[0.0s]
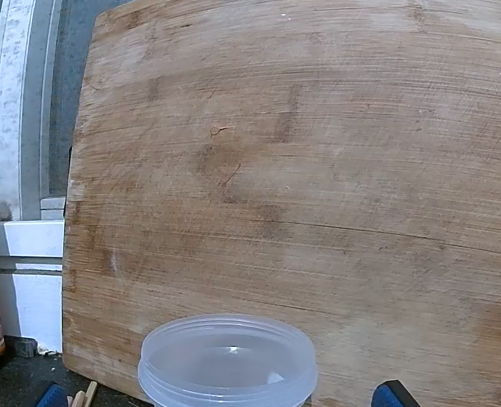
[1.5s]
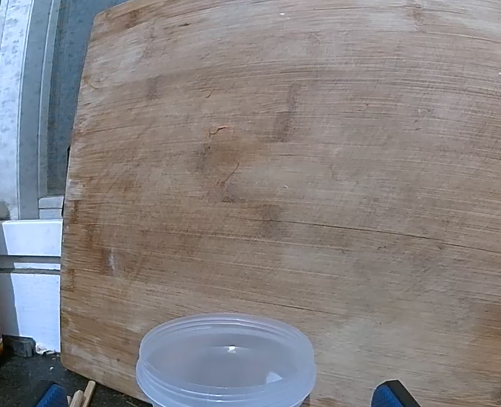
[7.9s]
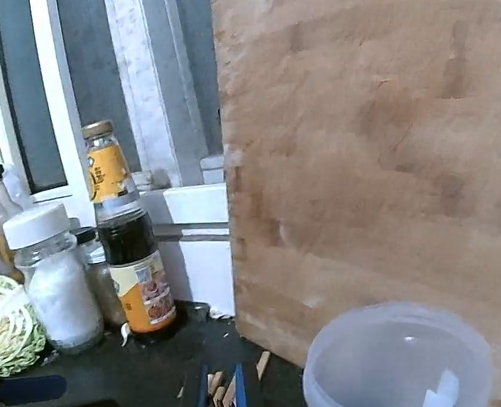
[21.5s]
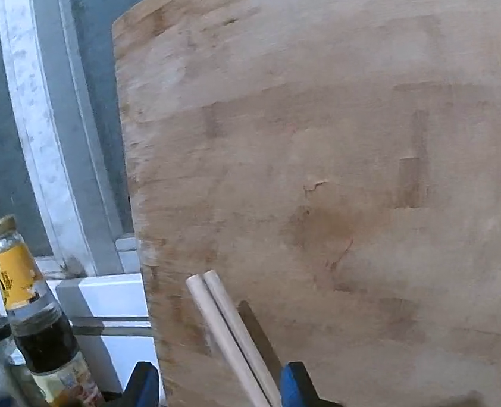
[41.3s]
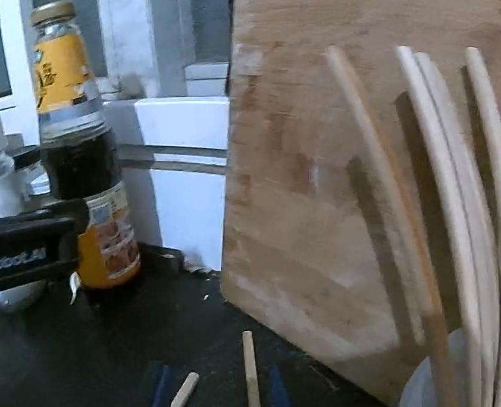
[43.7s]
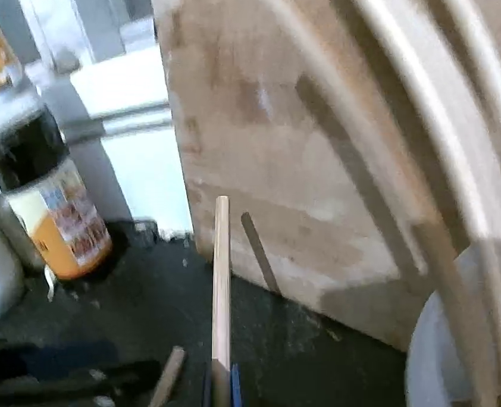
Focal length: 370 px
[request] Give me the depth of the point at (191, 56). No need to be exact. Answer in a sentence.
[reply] The camera is separated from the point at (191, 56) by 188 millimeters.
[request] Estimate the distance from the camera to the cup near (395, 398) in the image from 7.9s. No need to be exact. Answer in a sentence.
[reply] In camera coordinates, the cup near (395, 398) in the image from 7.9s has a depth of 190 millimeters.
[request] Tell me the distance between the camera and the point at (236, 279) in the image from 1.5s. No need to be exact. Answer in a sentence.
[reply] The camera sees the point at (236, 279) in the image from 1.5s at a depth of 248 millimeters.
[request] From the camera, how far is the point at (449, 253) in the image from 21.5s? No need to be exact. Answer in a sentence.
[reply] The point at (449, 253) in the image from 21.5s sits 145 millimeters from the camera.
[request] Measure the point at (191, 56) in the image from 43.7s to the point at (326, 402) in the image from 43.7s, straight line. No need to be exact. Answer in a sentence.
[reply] Going straight from the point at (191, 56) in the image from 43.7s to the point at (326, 402) in the image from 43.7s covers 193 millimeters.
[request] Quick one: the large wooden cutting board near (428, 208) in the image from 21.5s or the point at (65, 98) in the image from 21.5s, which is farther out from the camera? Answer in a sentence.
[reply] Of the point at (65, 98) in the image from 21.5s and the large wooden cutting board near (428, 208) in the image from 21.5s, the camera is farther from the point at (65, 98) in the image from 21.5s.
